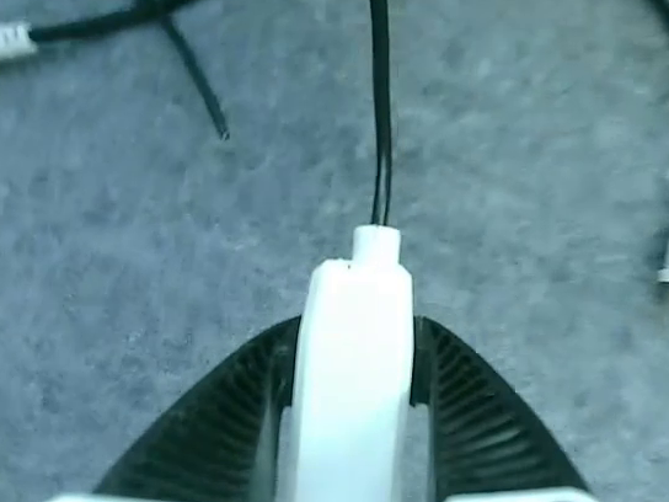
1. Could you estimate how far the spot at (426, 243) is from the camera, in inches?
Maybe 7.8 inches.
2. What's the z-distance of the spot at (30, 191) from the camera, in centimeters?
I'd say 21.0 centimeters.
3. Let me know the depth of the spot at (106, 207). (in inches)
Somewhere near 8.2 inches.
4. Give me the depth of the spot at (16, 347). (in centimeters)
Depth: 21.9 centimeters.
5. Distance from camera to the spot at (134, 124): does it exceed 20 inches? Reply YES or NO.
NO
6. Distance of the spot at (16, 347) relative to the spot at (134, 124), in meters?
Close to 0.095 meters.
